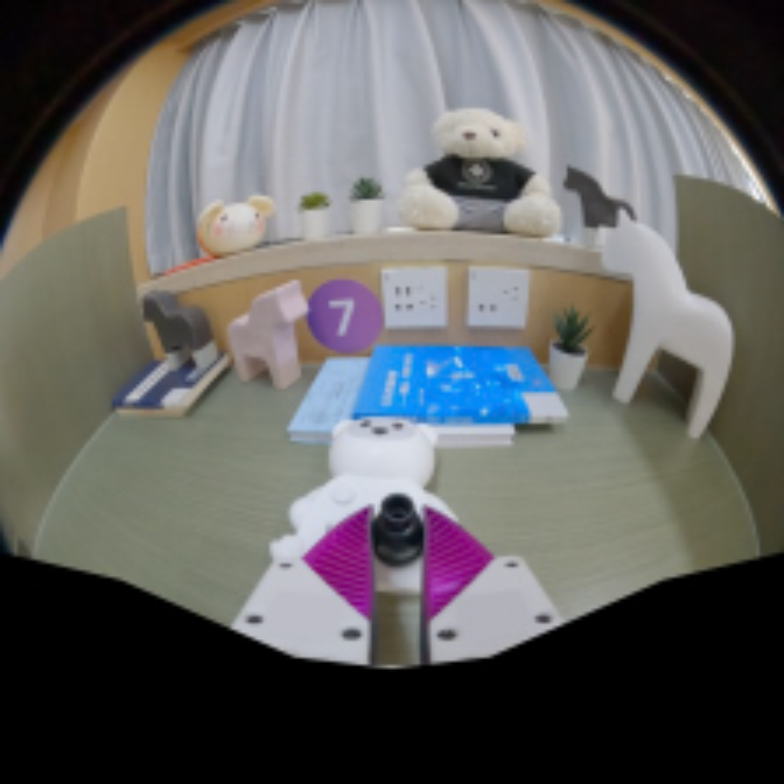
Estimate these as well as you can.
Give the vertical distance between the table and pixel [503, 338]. It's 46 millimeters up.
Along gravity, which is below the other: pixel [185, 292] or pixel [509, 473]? It's pixel [509, 473].
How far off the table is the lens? The camera is at 218 millimeters.
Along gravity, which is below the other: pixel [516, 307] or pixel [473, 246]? It's pixel [516, 307].
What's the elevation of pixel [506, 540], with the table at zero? It's 0 millimeters up.
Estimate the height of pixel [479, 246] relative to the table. It's 179 millimeters up.
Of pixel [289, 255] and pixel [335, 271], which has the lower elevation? It's pixel [335, 271].
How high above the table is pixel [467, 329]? Its height is 59 millimeters.
